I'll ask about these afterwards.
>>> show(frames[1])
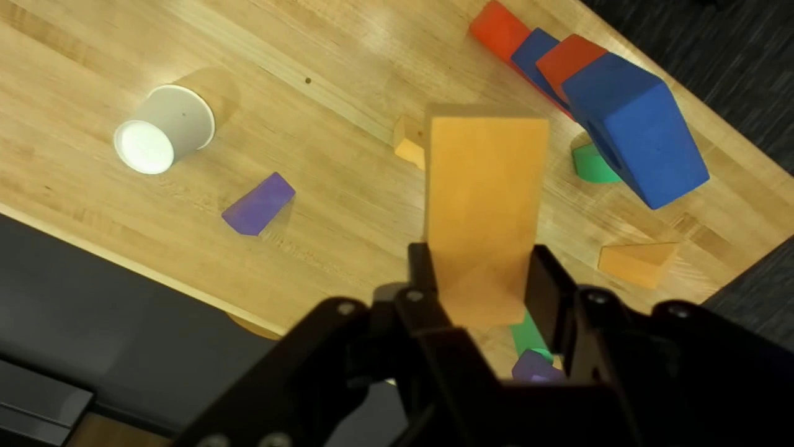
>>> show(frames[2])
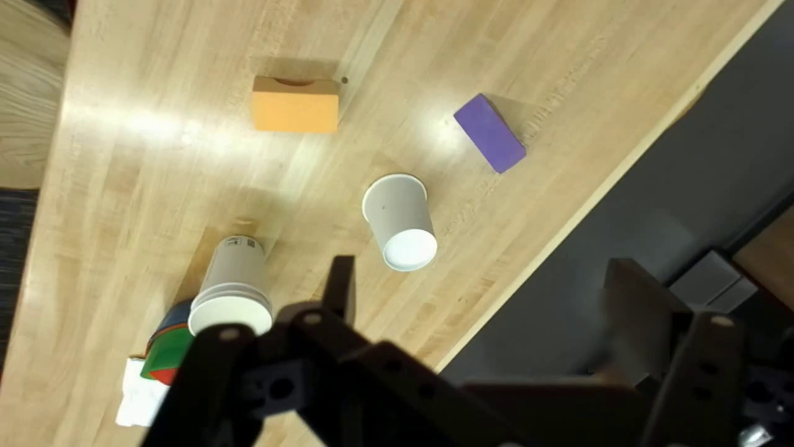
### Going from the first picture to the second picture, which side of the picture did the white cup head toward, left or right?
right

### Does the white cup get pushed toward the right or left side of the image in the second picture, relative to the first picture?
right

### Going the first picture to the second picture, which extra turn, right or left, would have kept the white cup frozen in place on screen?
right

